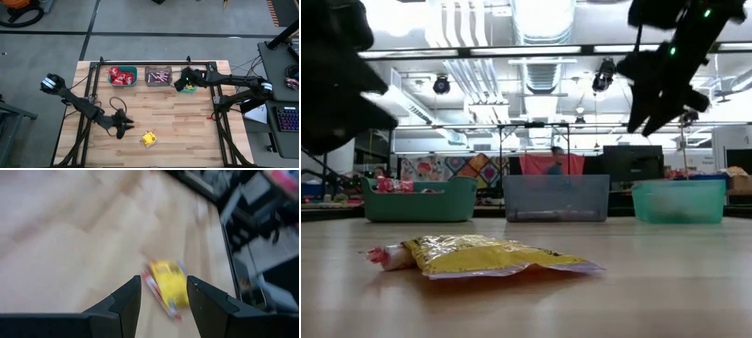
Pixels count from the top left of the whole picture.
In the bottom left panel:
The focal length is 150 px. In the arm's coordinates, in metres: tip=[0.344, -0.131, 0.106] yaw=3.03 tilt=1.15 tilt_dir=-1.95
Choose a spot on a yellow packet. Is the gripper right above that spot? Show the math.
Yellow packet: at (169, 284)
Going straight down, the gripper lands at: (113, 323)
Error right in the image ≈ 0.072 m
Error up in the image ≈ 0.064 m
Image right, in the arm's axes = (cos(yaw), sin(yaw)) = (cos(3.03), sin(3.03)) = (-0.994, 0.111)
Image up, in the arm's axes = (-sin(yaw), cos(yaw)) = (-0.111, -0.994)
Move = error right · image right + error up · image up = 0.072 · (-0.994, 0.111) + 0.064 · (-0.111, -0.994) = (-0.079, -0.056) m
New position = tip + move = (0.344, -0.131) + (-0.079, -0.056) = (0.265, -0.187) m
Distance to move = √((-0.079)² + (-0.056)²) = 0.097 m
Lined up (within 0.02 m)? 0.097 ≥ 0.02, so no
